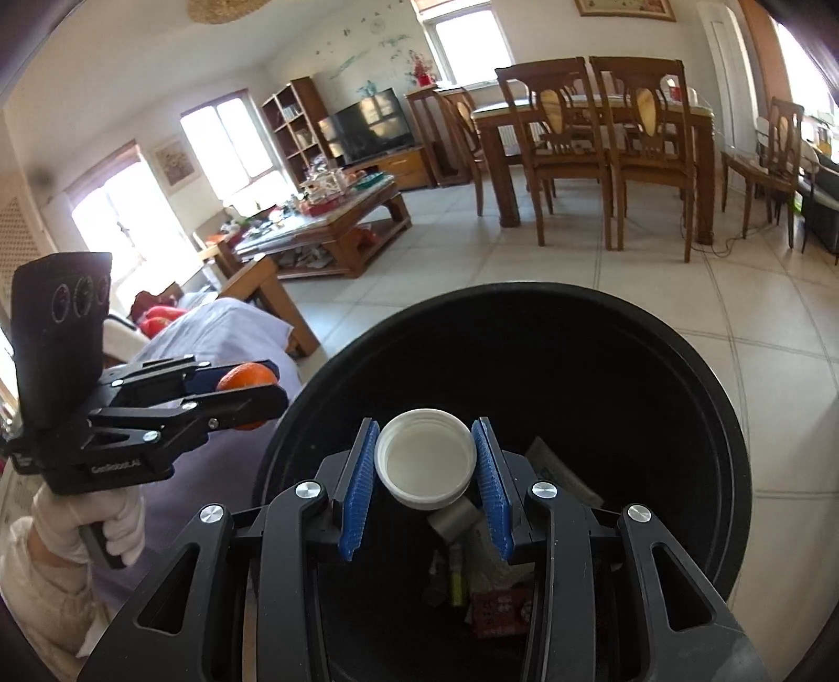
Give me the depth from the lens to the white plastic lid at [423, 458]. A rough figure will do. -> 11 centimetres.
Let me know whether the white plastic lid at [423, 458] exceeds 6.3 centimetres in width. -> No.
